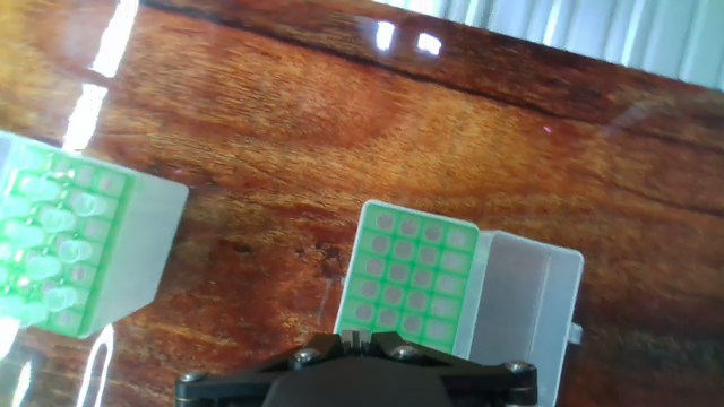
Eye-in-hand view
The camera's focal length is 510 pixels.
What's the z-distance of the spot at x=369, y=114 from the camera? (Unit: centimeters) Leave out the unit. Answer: 49.9
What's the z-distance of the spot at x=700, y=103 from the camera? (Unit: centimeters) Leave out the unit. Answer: 49.9
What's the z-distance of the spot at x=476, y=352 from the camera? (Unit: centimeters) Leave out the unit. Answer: 46.2
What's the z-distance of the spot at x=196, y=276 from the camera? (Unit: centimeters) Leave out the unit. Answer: 49.3
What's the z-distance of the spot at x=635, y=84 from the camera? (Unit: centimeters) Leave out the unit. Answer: 50.0
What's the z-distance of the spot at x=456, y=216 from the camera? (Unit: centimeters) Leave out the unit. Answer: 49.5
